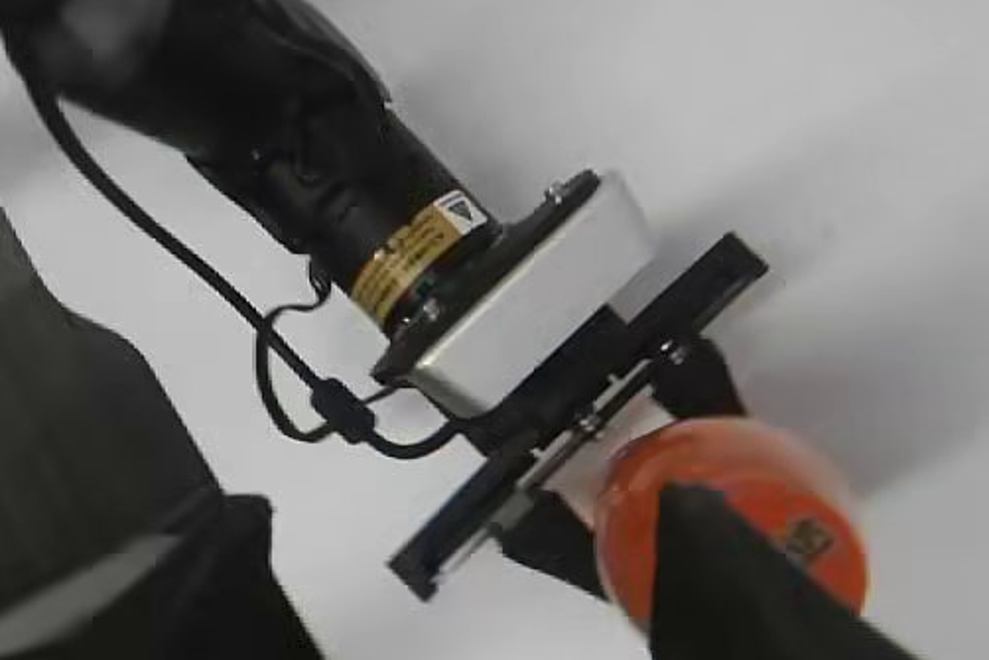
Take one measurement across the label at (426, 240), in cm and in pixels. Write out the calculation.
Physical size ≈ 5.1 cm
Edge pixels: (359, 306), (470, 199)
Size in the image = sqrt((470 - 359)^2 + (306 - 199)^2) = 154 px
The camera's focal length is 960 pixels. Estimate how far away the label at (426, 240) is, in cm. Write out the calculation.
Depth = focal length * physical size / size in the image = 960 * 5.1 / 154 = 31.8 cm
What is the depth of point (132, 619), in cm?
8.8
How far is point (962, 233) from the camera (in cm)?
39.5
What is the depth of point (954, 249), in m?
0.395
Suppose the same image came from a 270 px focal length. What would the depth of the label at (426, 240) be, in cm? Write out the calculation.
Depth = focal length * physical size / size in the image = 270 * 5.1 / 154 = 8.9 cm
